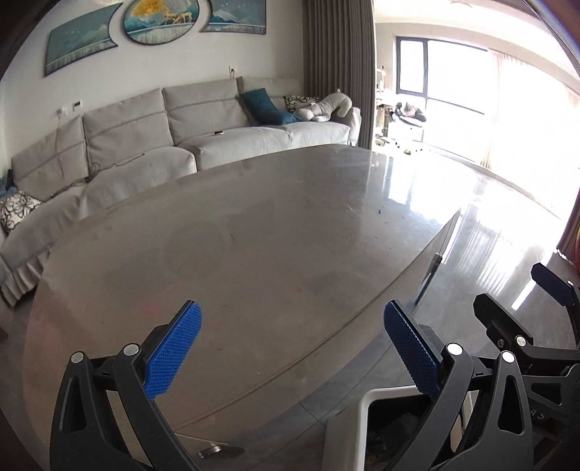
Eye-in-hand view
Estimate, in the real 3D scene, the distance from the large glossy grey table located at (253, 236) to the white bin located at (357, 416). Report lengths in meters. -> 0.33 m.
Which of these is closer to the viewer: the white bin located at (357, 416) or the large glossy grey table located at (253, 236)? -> The white bin.
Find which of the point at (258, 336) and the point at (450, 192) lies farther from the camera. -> The point at (450, 192).
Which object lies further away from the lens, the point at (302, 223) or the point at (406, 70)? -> The point at (406, 70).
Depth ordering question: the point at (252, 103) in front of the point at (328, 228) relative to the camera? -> No.
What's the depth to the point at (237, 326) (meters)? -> 0.23 m.
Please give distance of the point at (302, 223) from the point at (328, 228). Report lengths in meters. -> 0.05 m.
